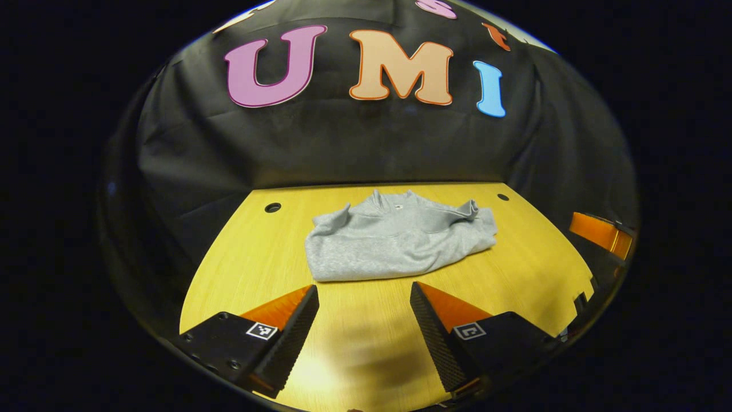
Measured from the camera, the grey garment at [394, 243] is 0.357 metres away.
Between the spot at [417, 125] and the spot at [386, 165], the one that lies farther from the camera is the spot at [386, 165].
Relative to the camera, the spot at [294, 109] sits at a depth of 0.407 metres.
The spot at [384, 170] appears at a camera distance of 0.575 metres.
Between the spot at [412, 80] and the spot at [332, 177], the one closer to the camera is the spot at [412, 80].
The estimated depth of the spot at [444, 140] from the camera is 0.507 metres.
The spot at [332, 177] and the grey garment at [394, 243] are 0.343 metres apart.
